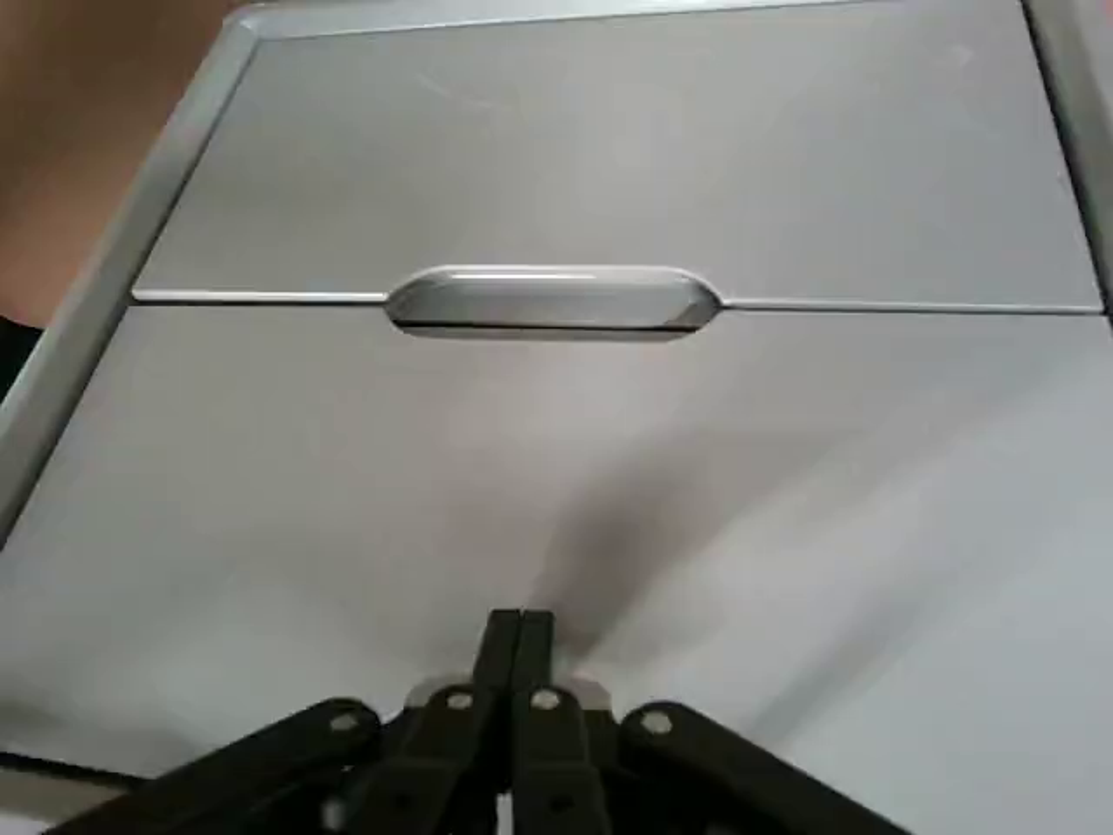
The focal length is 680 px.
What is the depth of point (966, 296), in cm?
18.8
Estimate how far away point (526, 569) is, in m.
0.17
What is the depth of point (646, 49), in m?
0.26
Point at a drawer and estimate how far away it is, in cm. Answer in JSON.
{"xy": [821, 155], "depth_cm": 22.3}
